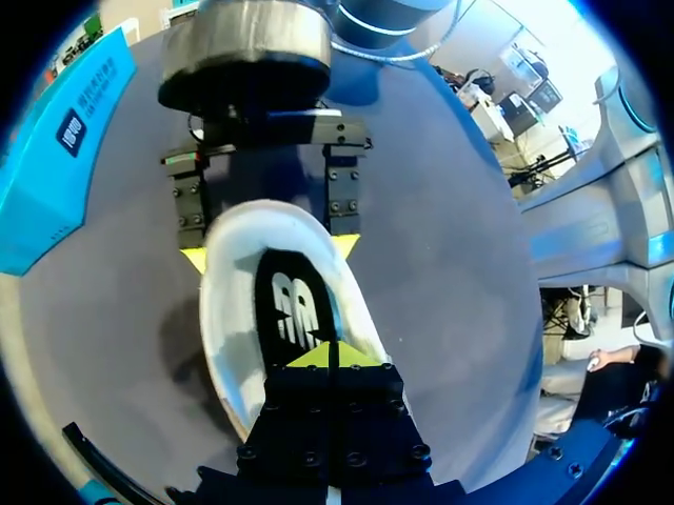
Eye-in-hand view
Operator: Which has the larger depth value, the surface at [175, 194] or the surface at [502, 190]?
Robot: surface at [502, 190]
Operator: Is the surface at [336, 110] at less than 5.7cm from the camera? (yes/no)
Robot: no
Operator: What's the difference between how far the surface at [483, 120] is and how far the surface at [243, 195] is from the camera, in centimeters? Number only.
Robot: 126.2
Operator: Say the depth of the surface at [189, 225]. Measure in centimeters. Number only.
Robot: 12.3
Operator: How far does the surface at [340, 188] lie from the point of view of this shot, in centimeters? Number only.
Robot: 13.4
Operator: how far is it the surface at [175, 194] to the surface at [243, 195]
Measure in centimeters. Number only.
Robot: 7.8
